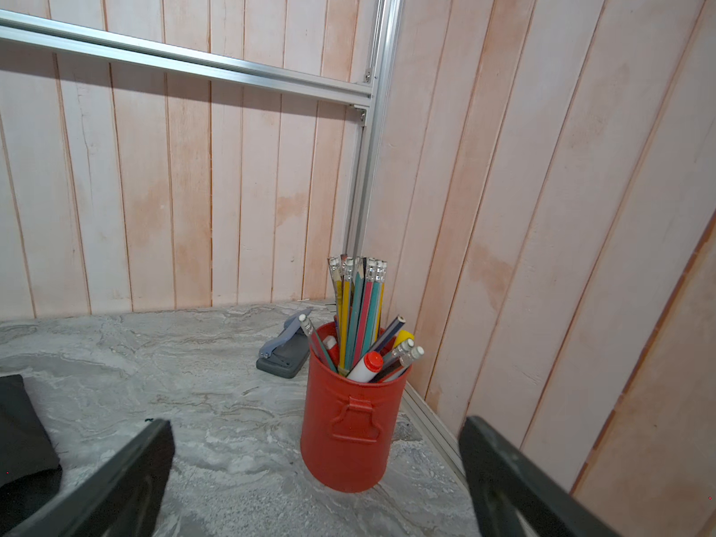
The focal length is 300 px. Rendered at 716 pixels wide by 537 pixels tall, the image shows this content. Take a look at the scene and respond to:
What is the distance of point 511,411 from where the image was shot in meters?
0.36

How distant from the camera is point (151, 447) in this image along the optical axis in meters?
0.07

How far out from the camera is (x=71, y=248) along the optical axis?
0.43m

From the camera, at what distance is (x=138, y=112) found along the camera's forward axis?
412 millimetres

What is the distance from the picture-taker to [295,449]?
0.32 m

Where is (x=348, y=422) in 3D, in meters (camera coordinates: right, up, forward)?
(-0.010, -0.120, 0.255)

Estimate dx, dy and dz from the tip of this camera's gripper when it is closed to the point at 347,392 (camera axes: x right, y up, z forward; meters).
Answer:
(0.001, -0.046, 0.156)

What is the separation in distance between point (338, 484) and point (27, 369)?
16.14 inches

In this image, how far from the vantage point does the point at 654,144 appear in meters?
0.25

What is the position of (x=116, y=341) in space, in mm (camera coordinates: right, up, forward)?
(-364, -102, 410)

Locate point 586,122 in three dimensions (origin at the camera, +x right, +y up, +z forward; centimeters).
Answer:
(19.0, 11.5, 28.1)

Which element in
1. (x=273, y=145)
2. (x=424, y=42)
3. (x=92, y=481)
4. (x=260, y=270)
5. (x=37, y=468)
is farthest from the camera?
(x=260, y=270)

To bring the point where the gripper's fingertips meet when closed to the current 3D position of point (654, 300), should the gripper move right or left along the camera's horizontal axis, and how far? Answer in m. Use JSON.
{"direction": "right", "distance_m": 0.228}

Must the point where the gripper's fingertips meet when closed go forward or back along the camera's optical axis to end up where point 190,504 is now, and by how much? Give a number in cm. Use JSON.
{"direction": "forward", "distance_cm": 15.1}

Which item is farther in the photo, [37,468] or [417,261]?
[417,261]

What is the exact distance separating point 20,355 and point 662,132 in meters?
0.70

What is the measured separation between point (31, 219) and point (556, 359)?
0.70m

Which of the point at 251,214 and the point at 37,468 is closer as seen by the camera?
the point at 37,468

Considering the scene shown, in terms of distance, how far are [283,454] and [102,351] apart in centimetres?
30.5

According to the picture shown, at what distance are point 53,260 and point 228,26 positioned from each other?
0.44 meters

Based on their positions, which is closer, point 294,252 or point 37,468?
point 37,468

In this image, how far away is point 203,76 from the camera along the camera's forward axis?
0.41 meters

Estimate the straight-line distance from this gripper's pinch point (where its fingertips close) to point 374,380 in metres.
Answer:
0.17

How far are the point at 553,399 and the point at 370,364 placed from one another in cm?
19.9

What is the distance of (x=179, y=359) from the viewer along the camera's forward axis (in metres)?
0.40

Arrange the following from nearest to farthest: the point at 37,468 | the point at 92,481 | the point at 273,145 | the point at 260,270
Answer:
the point at 92,481 → the point at 37,468 → the point at 273,145 → the point at 260,270

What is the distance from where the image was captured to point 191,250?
508mm
